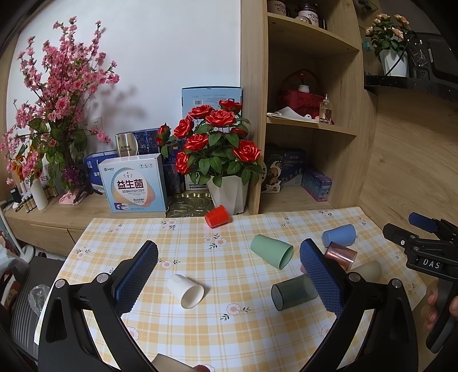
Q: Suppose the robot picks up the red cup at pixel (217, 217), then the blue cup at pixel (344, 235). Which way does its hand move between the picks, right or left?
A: right
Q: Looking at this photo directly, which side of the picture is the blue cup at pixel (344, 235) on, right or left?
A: right
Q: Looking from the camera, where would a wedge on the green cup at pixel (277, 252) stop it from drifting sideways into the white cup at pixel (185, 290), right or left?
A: left
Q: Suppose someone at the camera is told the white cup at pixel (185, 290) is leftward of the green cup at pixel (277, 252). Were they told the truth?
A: yes
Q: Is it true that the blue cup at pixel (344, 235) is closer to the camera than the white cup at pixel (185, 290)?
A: no
